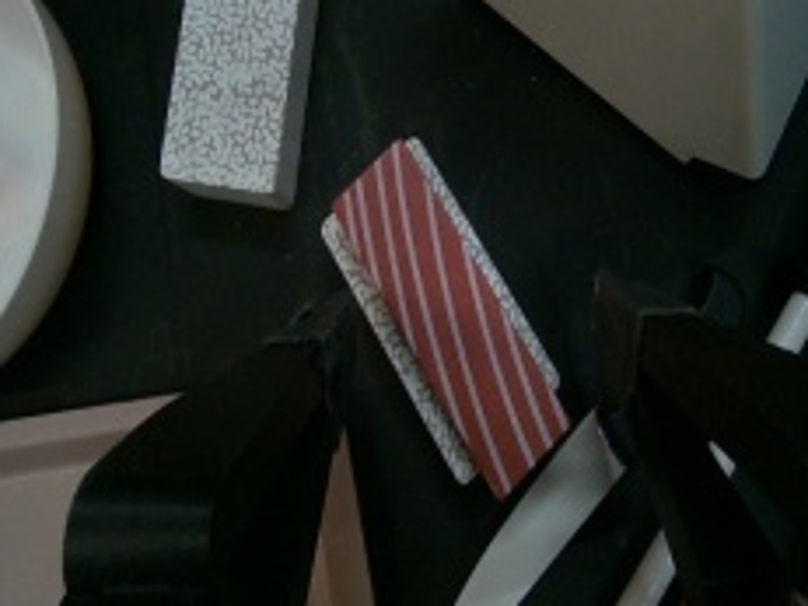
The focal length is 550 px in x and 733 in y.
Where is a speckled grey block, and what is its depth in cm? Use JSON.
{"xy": [246, 43], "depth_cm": 14.5}
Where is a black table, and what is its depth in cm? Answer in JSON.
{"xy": [106, 288], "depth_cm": 15.0}
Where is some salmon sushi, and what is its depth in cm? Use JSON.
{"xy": [442, 310], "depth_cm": 12.6}
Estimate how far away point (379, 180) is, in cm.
13.0
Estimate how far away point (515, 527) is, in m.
0.14
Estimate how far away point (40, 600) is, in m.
0.14
